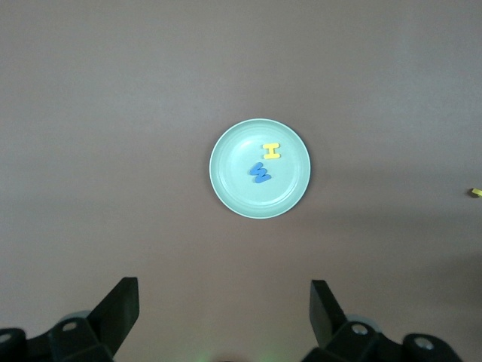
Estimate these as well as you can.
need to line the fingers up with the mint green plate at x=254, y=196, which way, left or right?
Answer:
Right.
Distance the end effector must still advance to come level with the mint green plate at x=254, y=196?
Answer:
44.3cm.
